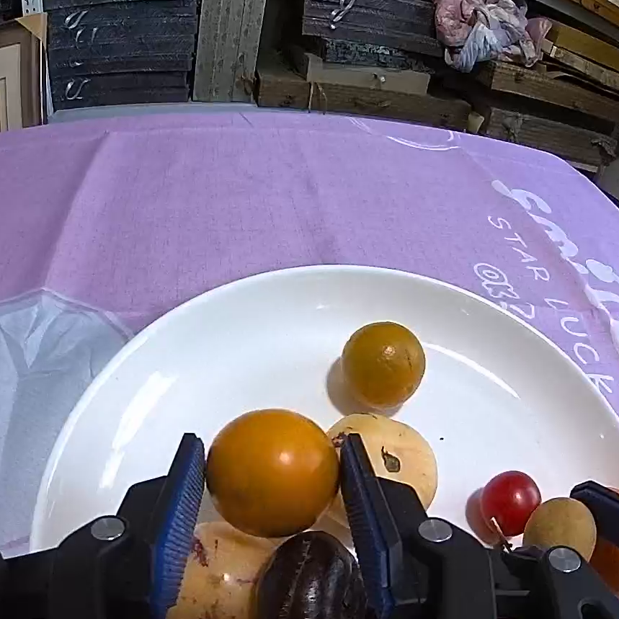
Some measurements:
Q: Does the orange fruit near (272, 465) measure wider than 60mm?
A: No
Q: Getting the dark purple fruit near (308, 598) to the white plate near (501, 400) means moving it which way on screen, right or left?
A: right
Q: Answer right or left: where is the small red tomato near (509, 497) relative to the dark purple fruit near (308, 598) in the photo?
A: right
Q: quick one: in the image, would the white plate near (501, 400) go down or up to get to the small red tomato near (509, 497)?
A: down
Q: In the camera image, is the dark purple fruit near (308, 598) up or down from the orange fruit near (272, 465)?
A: down
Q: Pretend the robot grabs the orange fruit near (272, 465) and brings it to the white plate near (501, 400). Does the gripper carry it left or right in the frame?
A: right
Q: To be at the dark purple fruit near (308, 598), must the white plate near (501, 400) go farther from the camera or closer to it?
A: closer
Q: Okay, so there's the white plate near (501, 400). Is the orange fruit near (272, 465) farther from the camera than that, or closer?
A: closer
